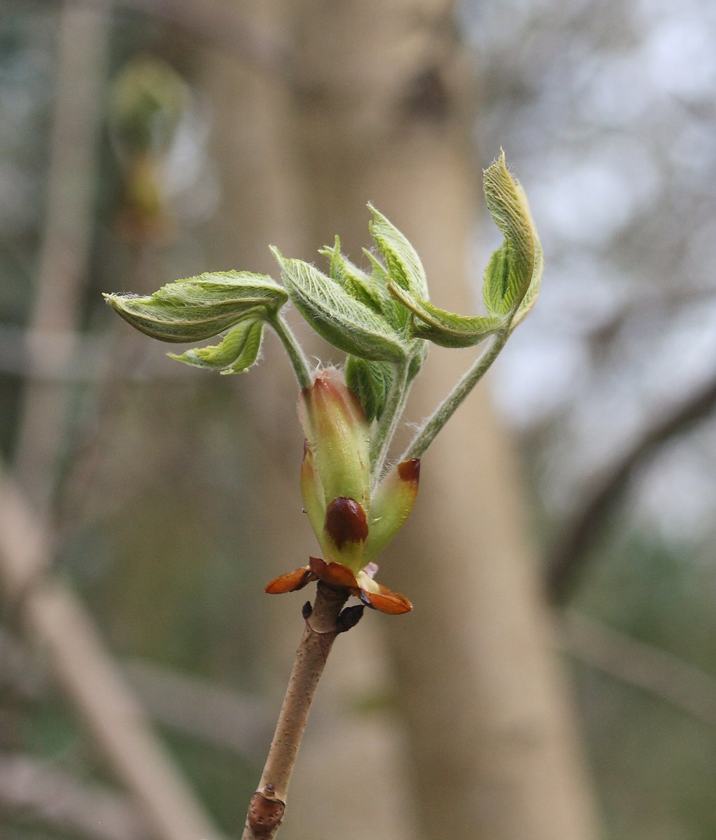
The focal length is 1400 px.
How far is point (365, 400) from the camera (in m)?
0.24
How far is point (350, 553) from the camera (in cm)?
22.2
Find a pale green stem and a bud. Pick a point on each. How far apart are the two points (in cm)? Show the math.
Pale green stem: pixel (455, 397), depth ≈ 22.3 cm
Bud: pixel (334, 444), depth ≈ 22.8 cm
Gap in the image plane ≈ 2.1 cm
Depth gap = 22.8 − 22.3 = 0.5 cm
Distance = √(gap in the image plane² + depth gap²) = √(2.1² + 0.5²) = 2.2 cm
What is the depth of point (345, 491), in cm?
22.5
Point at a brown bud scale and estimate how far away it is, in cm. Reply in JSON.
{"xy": [346, 521], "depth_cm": 22.0}
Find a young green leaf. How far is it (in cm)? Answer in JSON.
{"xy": [201, 305], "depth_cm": 23.2}
